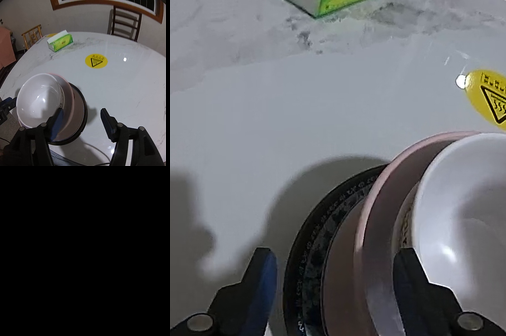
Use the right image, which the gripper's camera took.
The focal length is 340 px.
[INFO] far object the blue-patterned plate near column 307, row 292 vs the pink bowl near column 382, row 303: blue-patterned plate
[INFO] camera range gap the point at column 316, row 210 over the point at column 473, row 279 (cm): 4.5
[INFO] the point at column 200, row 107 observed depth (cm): 29.1
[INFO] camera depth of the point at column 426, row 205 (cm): 16.3
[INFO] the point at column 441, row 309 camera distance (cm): 8.1
